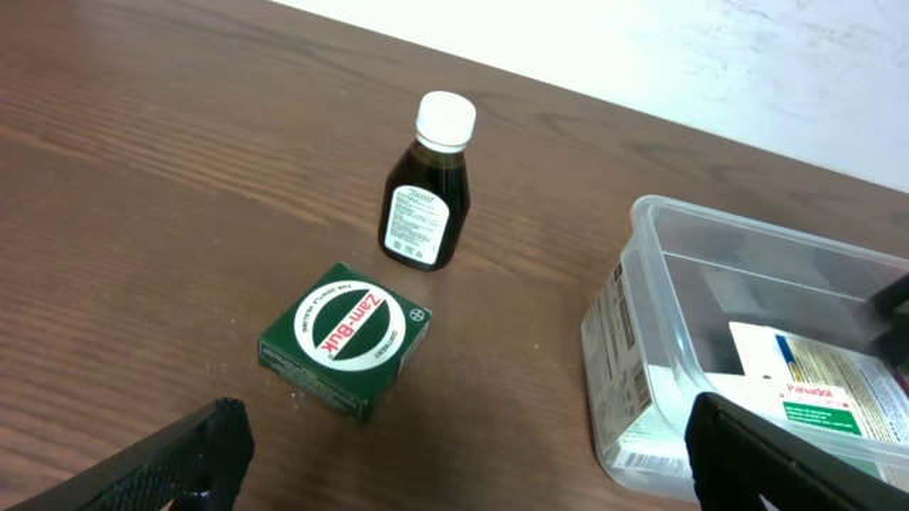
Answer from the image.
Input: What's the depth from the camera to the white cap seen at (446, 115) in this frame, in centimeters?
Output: 24.1 cm.
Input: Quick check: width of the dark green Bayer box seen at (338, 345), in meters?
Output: 0.063 m.
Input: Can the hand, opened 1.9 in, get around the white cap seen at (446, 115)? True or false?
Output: True.
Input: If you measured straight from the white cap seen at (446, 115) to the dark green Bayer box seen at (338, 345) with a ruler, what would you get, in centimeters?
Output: 13.0 cm.
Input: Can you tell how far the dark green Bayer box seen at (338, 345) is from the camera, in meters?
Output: 0.229 m.
